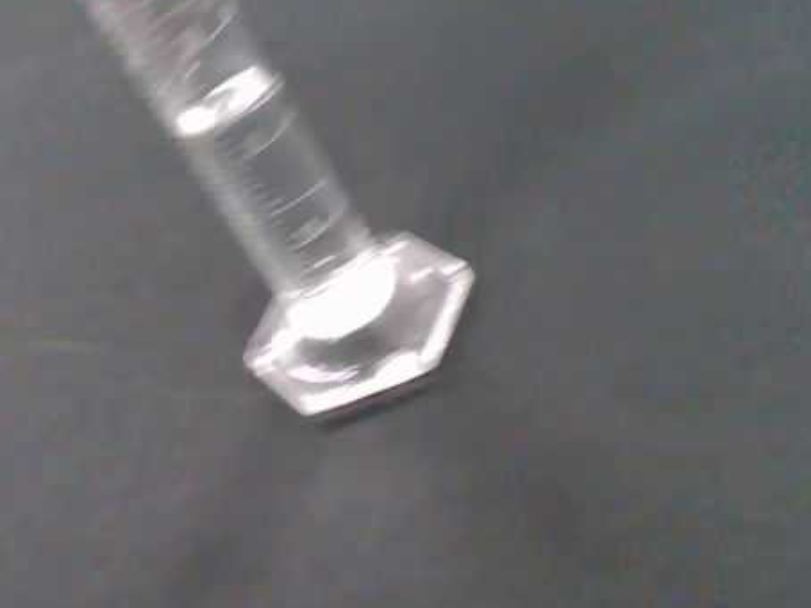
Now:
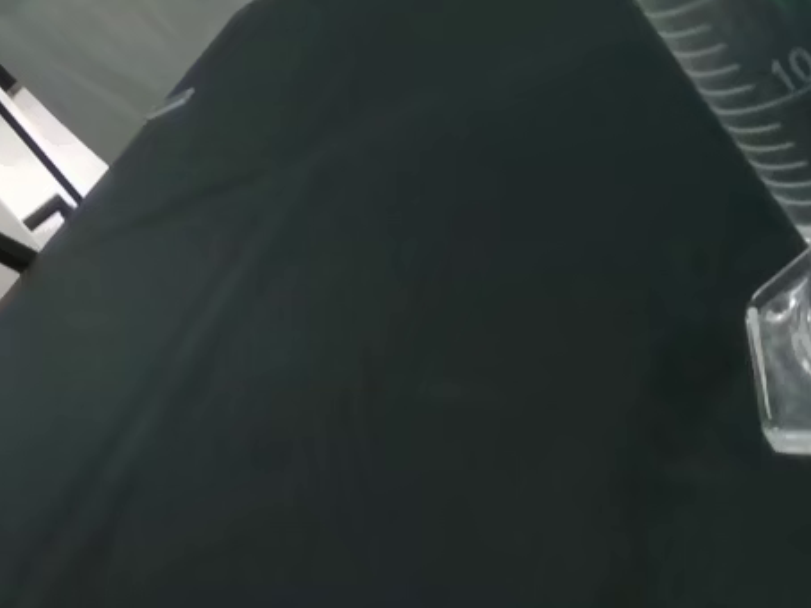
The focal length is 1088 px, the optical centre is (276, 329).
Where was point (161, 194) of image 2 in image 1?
out of view
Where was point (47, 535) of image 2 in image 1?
out of view
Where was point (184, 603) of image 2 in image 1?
out of view
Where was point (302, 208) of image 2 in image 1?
out of view
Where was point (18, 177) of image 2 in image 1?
out of view
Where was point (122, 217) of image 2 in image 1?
out of view
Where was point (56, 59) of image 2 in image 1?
out of view
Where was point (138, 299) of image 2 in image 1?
out of view
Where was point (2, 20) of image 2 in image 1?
out of view
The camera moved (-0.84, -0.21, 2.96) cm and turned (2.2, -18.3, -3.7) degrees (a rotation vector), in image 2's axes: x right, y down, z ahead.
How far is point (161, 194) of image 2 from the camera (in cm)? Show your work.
Same point in image 1: out of view, so can't triangulate
Estimated depth ≈ 65.5 cm
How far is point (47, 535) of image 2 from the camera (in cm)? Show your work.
Same point in image 1: out of view, so can't triangulate
Estimated depth ≈ 41.5 cm
